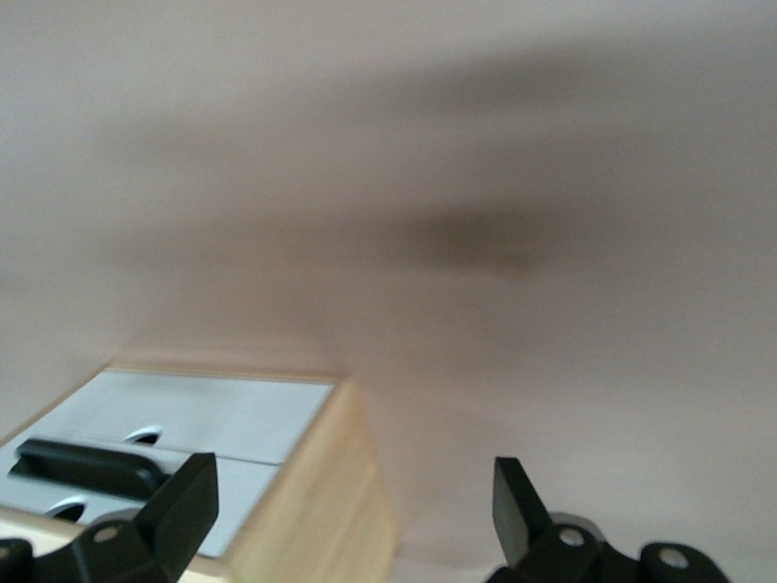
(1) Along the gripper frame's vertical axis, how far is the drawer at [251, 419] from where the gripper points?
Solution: 0.090 m down.
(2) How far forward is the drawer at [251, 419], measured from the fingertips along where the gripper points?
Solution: 0.269 m.
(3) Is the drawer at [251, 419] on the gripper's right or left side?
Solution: Left.
